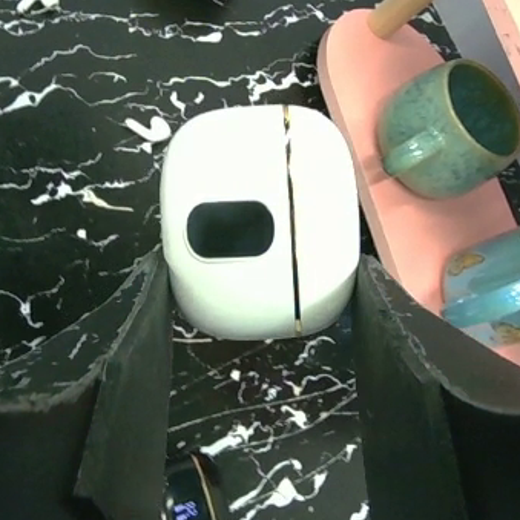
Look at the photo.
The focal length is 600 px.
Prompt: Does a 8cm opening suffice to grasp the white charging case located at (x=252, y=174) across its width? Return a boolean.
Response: True

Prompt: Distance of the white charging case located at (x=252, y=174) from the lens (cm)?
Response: Its depth is about 12.9cm.

